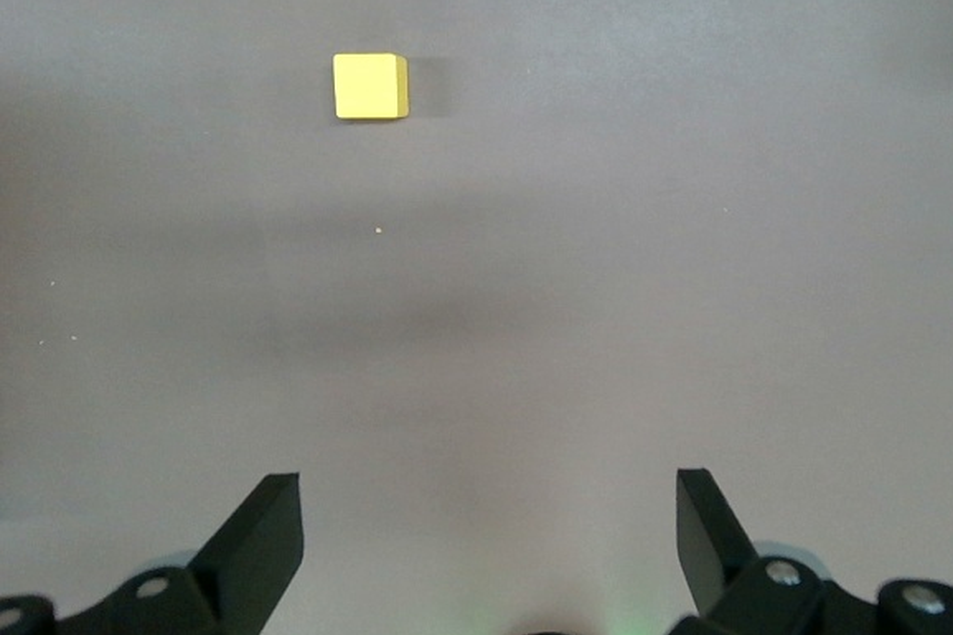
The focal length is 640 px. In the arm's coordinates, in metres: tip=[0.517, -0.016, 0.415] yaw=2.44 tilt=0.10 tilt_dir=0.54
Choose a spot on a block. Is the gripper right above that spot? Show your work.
Block: pixel (371, 86)
Going straight down, the gripper lands at: (530, 218)
Gap right in the image ≈ -0.119 m
Gap up in the image ≈ 0.114 m
Image right, in the arm's axes = (cos(yaw), sin(yaw)) = (cos(2.44), sin(2.44)) = (-0.764, 0.645)
Image up, in the arm's axes = (-sin(yaw), cos(yaw)) = (-0.645, -0.764)
Move = gap right × image right + gap up × image up = -0.119 × (-0.764, 0.645) + 0.114 × (-0.645, -0.764) = (0.017, -0.164) m
Goal = tip + move = (0.517, -0.016) + (0.017, -0.164) = (0.534, -0.180) m
Length of the move = √(0.017² + (-0.164)²) = 0.165 m
Lined up (within 0.02 m)? 0.165 ≥ 0.02, so no
